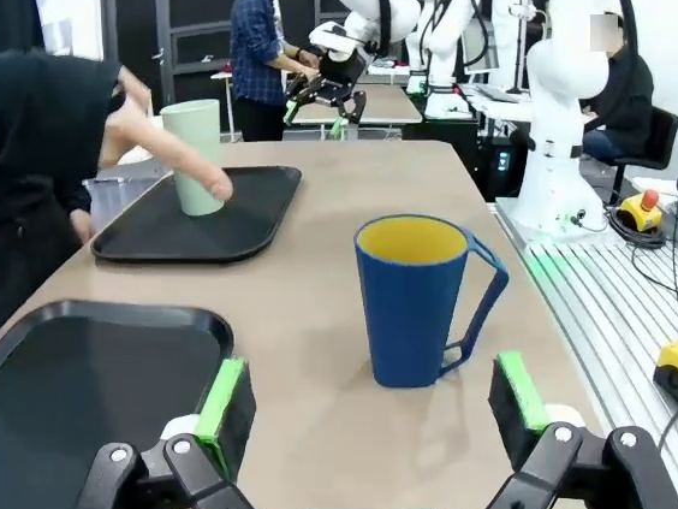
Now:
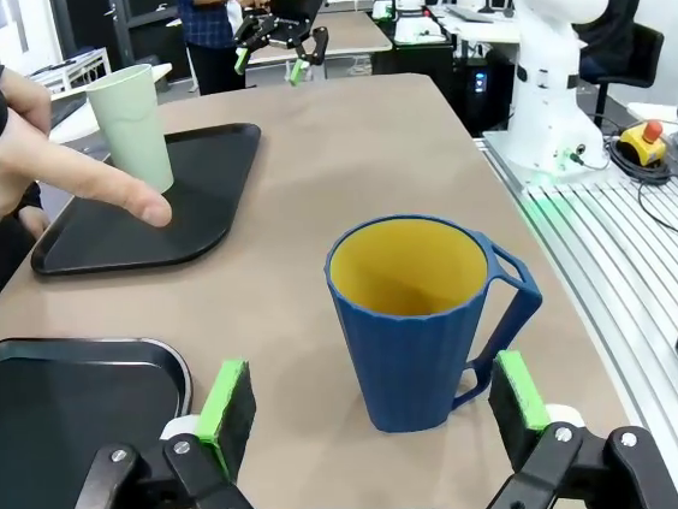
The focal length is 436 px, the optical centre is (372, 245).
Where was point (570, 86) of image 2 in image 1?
[573, 155]
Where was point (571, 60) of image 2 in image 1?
[575, 132]
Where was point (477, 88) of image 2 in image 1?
[500, 166]
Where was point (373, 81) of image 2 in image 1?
[401, 144]
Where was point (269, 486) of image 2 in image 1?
[286, 416]
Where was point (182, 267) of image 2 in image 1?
[228, 265]
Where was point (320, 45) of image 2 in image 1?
[359, 106]
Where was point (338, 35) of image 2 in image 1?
[374, 104]
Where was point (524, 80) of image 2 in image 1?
[533, 149]
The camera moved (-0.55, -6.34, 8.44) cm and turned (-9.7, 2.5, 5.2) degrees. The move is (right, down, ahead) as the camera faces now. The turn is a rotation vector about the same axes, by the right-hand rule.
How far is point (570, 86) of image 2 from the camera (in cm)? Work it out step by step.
Same point in image 1: (573, 155)
Lens distortion: too large to triangulate
Depth by eye ≈ 68.2 cm
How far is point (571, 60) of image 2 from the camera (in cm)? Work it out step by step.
Same point in image 1: (575, 132)
Lens distortion: too large to triangulate
Depth by eye ≈ 66.4 cm
